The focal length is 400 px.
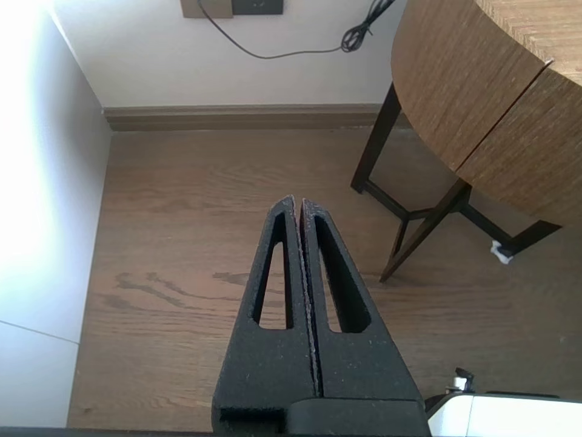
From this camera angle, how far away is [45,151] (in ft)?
2.14

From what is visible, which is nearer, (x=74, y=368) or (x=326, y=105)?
(x=74, y=368)

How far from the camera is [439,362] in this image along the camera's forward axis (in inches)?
31.53

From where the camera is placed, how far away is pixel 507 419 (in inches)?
20.15

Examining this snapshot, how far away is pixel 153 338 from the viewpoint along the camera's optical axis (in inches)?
30.72

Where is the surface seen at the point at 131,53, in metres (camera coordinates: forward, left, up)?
(0.766, 0.318, 0.328)

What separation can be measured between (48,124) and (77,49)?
0.613 ft

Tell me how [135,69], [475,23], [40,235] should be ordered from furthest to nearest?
[135,69]
[40,235]
[475,23]

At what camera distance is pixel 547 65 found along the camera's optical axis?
31.5 centimetres

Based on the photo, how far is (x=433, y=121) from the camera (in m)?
0.44

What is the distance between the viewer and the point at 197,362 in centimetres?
76.7

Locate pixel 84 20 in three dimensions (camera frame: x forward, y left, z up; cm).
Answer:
(69.0, 37.5, 35.9)

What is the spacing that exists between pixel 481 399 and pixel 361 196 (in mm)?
516

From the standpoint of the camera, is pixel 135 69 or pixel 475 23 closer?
pixel 475 23

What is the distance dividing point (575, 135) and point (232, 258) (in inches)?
25.91

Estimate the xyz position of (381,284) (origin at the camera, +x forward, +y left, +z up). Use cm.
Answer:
(86.2, -19.2, -14.2)

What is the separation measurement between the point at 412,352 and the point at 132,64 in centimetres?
82.1

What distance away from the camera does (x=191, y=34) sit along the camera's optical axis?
2.424 ft

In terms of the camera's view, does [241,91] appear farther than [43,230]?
Yes

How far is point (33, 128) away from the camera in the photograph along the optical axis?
616mm

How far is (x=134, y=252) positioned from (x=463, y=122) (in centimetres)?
70.3

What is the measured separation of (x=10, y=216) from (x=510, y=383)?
0.94m

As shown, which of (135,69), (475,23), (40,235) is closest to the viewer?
(475,23)
